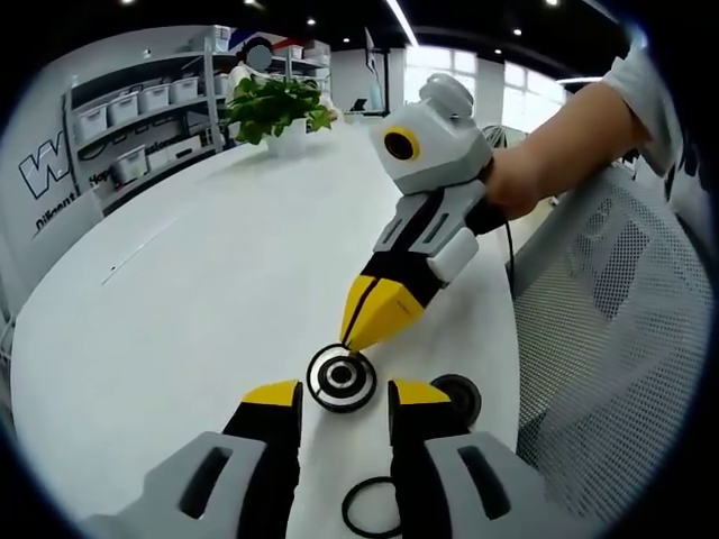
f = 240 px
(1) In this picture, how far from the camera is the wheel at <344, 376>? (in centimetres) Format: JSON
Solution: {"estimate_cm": 14.6}
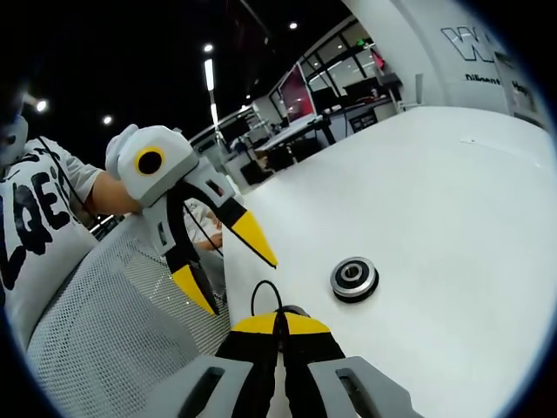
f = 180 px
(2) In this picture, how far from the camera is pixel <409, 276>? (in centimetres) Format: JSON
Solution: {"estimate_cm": 13.3}
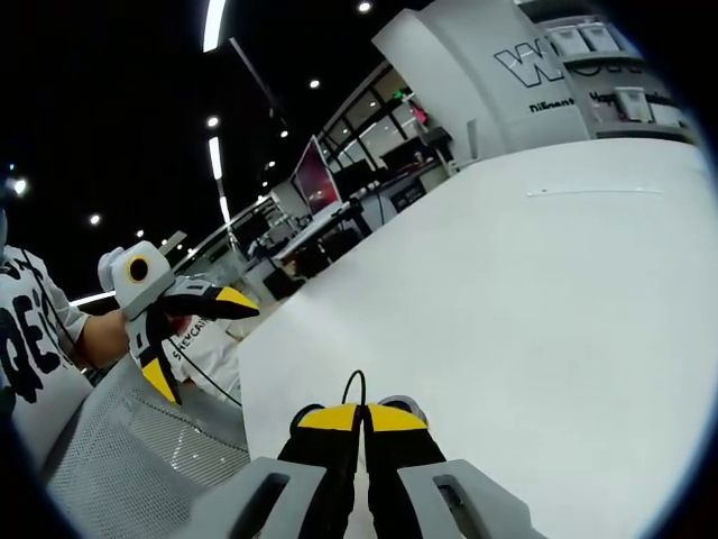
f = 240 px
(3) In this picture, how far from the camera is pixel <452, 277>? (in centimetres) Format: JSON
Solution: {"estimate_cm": 27.5}
